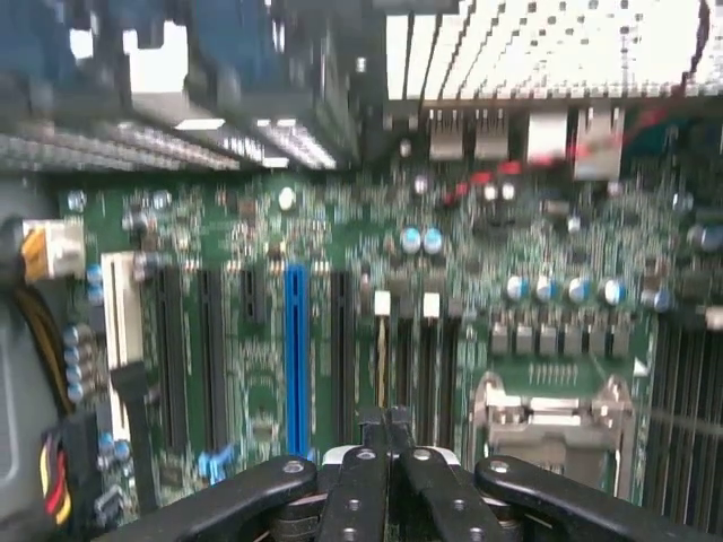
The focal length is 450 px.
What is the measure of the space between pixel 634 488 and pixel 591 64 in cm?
18.9

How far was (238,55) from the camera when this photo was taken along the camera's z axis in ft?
0.269

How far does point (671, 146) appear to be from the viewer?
0.613 feet

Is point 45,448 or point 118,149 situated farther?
point 45,448

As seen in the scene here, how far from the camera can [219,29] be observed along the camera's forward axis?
76mm

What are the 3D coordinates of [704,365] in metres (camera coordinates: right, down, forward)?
(0.153, 0.039, 0.195)

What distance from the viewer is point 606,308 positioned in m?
0.197

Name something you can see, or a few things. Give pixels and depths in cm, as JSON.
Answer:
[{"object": "metal processor socket", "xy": [554, 412], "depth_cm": 20.1}, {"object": "finned heat sink", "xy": [542, 46], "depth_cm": 11.0}]

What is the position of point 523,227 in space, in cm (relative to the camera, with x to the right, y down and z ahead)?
(7.2, -2.2, 19.6)

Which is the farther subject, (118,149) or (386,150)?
(386,150)

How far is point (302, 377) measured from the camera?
203 mm

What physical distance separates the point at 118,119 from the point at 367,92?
7.6cm

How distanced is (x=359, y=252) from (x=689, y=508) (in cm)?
19.3

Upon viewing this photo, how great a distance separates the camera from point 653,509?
0.674 feet

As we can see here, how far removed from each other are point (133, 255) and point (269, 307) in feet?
0.221

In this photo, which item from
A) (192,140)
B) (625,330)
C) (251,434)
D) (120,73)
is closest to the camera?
(120,73)

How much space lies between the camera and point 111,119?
102 millimetres

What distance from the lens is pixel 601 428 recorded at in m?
0.199
